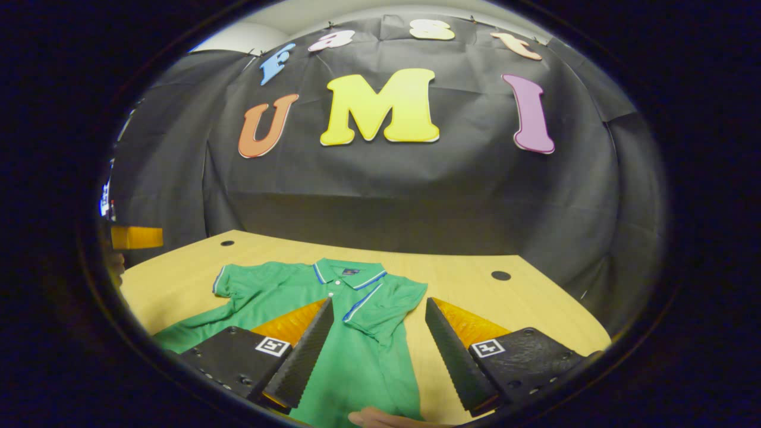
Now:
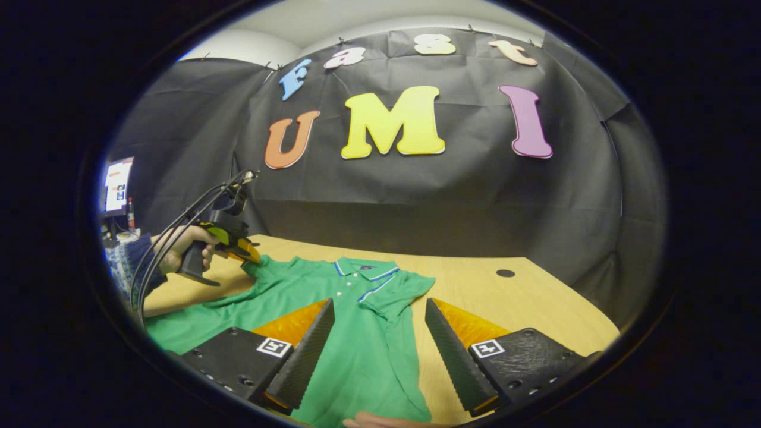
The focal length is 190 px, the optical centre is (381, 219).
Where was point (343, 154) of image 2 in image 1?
[323, 141]
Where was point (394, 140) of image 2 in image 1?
[381, 125]
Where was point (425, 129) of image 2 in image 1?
[418, 115]
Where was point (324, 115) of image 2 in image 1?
[303, 99]
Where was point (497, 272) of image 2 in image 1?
[492, 274]
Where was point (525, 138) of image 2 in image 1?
[528, 130]
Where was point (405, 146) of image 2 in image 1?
[393, 132]
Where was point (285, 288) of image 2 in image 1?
[260, 302]
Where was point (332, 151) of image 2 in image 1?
[310, 138]
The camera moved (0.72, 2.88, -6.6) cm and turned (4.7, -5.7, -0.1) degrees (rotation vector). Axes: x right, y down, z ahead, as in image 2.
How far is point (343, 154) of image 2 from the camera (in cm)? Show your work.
In image 1: (323, 141)
Lens distortion: too large to triangulate
Estimated depth ≈ 62.2 cm
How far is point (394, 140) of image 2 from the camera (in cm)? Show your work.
In image 1: (381, 125)
Lens distortion: too large to triangulate
Estimated depth ≈ 56.9 cm
